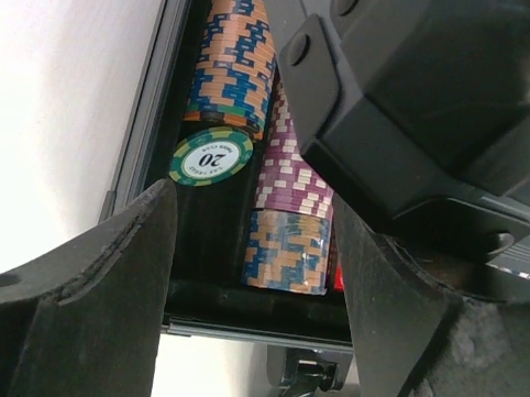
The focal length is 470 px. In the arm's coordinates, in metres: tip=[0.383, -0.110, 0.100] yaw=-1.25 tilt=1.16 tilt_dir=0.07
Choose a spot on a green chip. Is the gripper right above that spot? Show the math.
Green chip: pixel (213, 154)
Spot straight below the gripper: (254, 190)
Error right in the image ≈ 0.014 m, after correcting for the viewing angle (in raw pixels, the point is left of the landing spot)
Error up in the image ≈ 0.022 m
Image right, in the arm's axes = (cos(yaw), sin(yaw)) = (cos(-1.25), sin(-1.25)) = (0.315, -0.949)
Image up, in the arm's axes = (-sin(yaw), cos(yaw)) = (0.949, 0.315)
Move = error right · image right + error up · image up = 0.014 · (0.315, -0.949) + 0.022 · (0.949, 0.315) = (0.025, -0.006) m
Target = tip + move = (0.383, -0.110) + (0.025, -0.006) = (0.408, -0.116) m
Distance to move = √(0.025² + (-0.006)²) = 0.026 m
Lined up (within 0.02 m)? 0.026 ≥ 0.02, so no
